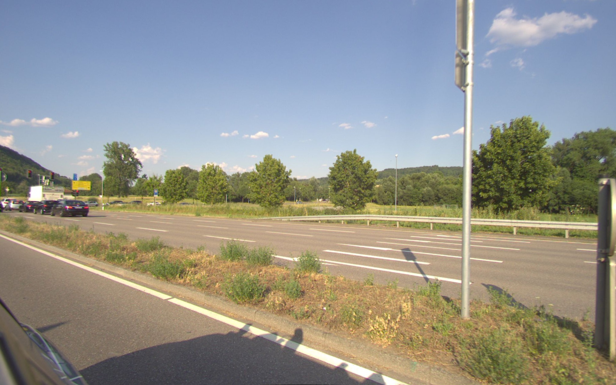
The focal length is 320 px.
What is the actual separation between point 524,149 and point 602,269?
73.8 feet

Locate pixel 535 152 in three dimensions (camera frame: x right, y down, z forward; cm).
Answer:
(1849, -304, 2544)

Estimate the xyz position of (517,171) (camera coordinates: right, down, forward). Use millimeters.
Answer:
(17221, -1559, 25713)

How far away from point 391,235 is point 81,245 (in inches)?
510

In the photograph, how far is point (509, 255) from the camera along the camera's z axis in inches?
367

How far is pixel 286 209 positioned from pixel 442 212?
1478 cm

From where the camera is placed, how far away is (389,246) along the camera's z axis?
11012 millimetres

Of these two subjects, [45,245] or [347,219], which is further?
[347,219]

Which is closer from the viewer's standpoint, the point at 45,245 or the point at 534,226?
the point at 45,245

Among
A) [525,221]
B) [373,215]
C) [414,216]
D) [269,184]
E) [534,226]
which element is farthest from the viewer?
[269,184]

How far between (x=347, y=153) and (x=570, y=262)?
101ft

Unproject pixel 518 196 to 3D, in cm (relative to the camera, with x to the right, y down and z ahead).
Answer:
(1752, 43, 2608)

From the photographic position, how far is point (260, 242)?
1170cm

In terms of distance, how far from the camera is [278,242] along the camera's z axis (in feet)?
38.1

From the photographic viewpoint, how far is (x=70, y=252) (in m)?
8.10

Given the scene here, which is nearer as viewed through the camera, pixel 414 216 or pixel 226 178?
pixel 414 216

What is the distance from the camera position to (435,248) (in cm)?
1079

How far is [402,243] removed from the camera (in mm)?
12125

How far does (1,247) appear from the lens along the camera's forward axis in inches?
386

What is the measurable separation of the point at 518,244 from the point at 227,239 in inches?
450

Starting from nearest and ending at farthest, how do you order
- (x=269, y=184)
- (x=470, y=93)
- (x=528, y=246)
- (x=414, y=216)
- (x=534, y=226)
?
(x=470, y=93) < (x=528, y=246) < (x=534, y=226) < (x=414, y=216) < (x=269, y=184)

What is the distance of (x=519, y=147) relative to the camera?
25.3 meters

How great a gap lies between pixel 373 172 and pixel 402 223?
55.5 feet
